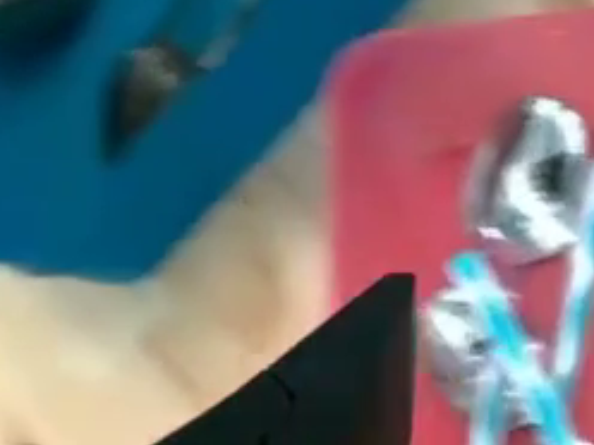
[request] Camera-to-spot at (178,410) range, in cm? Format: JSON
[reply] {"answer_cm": 29.2}
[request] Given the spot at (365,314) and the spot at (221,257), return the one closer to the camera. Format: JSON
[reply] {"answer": "spot at (365,314)"}
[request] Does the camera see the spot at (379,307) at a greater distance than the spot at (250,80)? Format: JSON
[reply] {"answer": false}
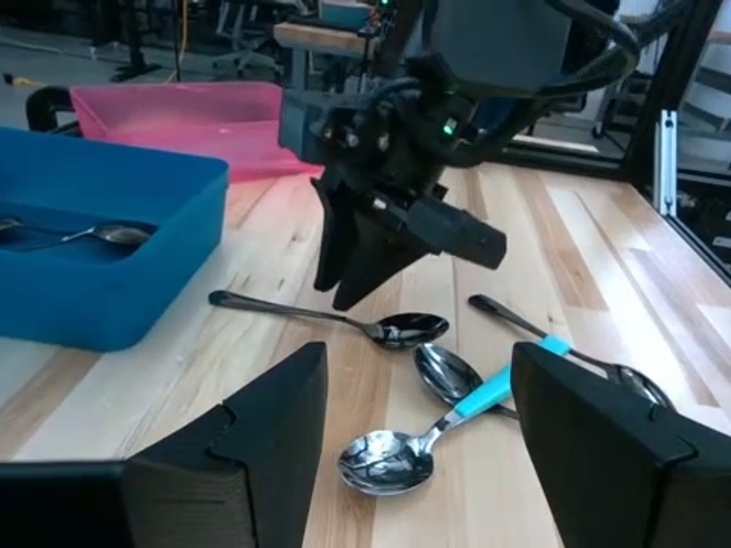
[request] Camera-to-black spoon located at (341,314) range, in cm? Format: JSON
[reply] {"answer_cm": 35.9}
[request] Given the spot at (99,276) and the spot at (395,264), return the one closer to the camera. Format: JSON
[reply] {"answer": "spot at (99,276)"}
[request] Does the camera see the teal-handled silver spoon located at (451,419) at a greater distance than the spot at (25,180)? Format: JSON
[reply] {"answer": false}
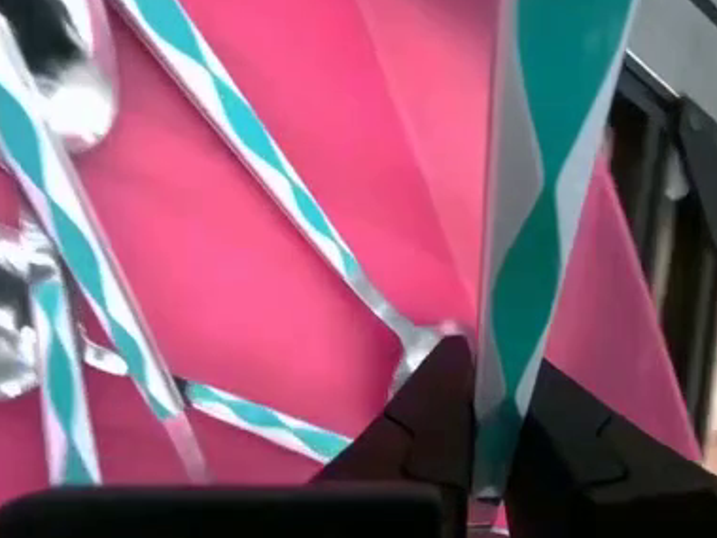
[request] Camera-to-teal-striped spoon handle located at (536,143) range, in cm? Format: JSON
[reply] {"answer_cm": 5.5}
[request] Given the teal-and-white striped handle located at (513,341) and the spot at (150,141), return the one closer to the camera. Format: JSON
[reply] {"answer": "teal-and-white striped handle located at (513,341)"}
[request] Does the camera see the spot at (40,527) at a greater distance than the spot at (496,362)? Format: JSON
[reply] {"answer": false}
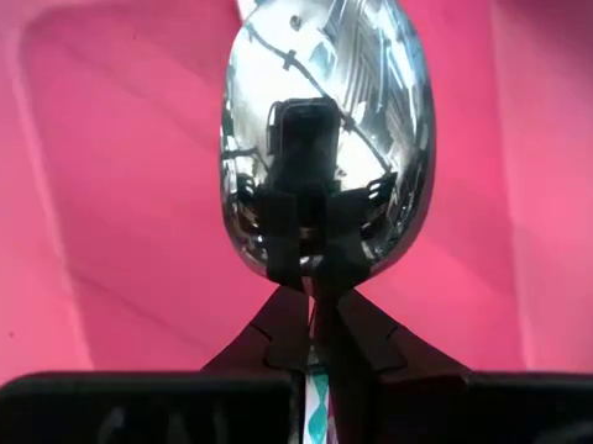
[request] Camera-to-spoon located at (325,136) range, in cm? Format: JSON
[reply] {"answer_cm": 7.8}
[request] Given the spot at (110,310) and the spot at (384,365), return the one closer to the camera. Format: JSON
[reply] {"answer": "spot at (384,365)"}
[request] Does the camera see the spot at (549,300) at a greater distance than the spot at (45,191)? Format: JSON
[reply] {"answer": true}
